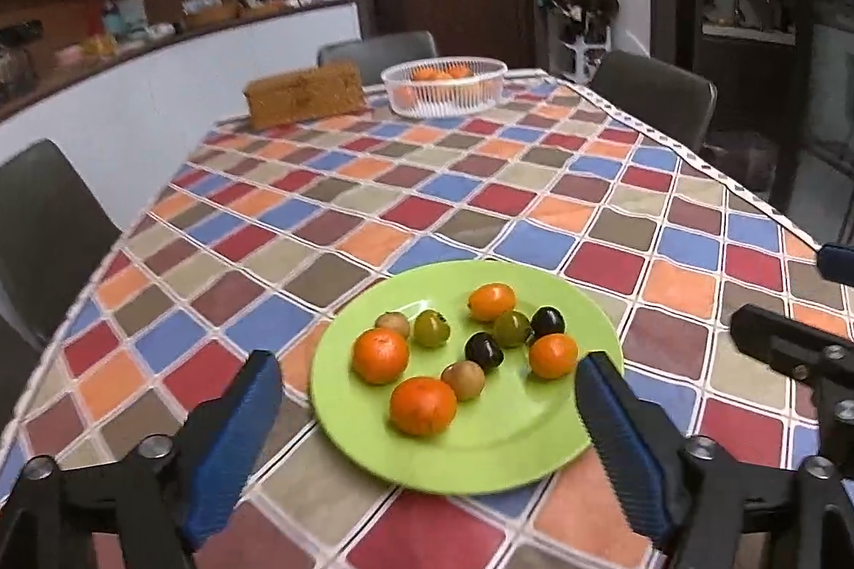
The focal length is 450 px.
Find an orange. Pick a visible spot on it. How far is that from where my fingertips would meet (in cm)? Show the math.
Where the fingertips would meet: at (427, 355), depth ≈ 13.1 cm
Orange: at (423, 406), depth ≈ 25.5 cm
Ahead = object depth − fingertip depth = 25.5 − 13.1 = 12.4 cm
Right of the fingertips ≈ -0.3 cm
Down from the fingertips ≈ 6.5 cm
Total distance = √(ahead² + right² + down²) = √(12.4² + (-0.3)² + 6.5²) = 14.0 cm
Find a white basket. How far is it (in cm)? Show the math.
Pixel: (439, 97)
Edges: (385, 88), (502, 88)
Span in pixels = 502 − 385 = 117 px
Real span ≈ 23.4 cm
Distance = focal length × real span ÷ span in pixels = 450 × 23.4 ÷ 117 = 90.0 cm
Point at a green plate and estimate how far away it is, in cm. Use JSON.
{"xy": [521, 429], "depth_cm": 26.4}
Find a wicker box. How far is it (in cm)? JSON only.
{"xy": [329, 90], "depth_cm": 90.5}
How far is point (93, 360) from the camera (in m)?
0.348
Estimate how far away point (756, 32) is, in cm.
175.4
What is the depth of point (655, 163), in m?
0.598
